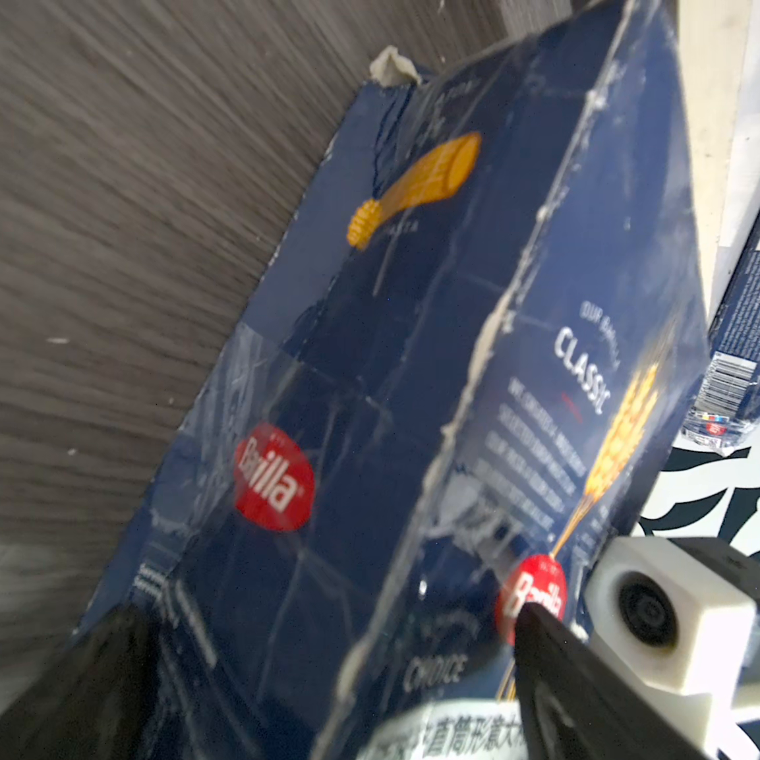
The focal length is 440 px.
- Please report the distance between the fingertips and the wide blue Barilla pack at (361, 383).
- 0.053 m in a straight line.
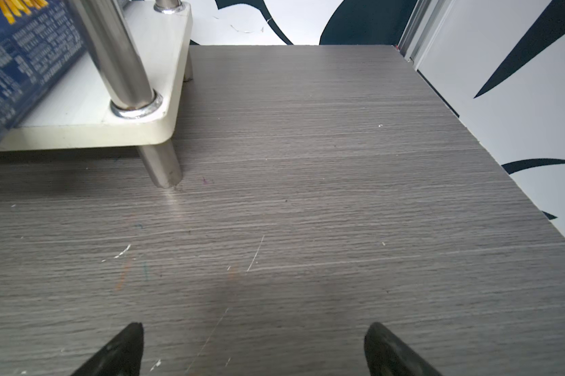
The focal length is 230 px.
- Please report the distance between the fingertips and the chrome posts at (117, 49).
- 0.146 m in a straight line.
